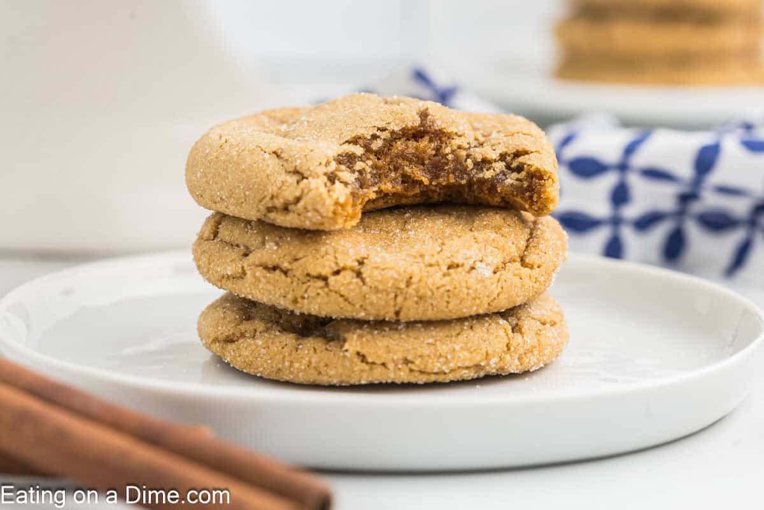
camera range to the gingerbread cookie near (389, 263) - 27.7 centimetres
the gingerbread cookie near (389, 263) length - 7.4 centimetres
